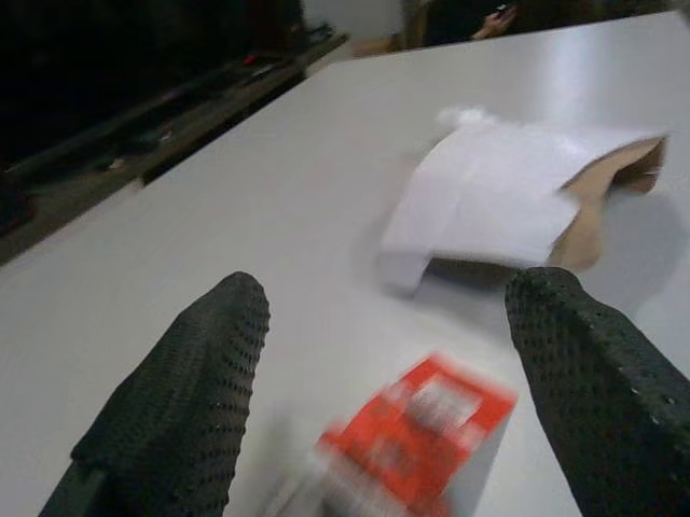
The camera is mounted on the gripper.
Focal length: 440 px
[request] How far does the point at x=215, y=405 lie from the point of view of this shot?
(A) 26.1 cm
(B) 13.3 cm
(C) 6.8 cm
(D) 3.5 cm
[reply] (C) 6.8 cm
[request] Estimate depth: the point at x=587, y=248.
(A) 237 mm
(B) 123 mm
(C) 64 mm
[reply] (A) 237 mm
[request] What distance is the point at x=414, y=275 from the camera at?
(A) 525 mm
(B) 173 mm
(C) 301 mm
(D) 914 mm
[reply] (C) 301 mm
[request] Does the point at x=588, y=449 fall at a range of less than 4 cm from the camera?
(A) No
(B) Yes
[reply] (A) No
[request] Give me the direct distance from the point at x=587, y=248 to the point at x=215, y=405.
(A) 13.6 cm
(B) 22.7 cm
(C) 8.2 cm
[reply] (B) 22.7 cm
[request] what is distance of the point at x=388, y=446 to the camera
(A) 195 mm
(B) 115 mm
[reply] (A) 195 mm
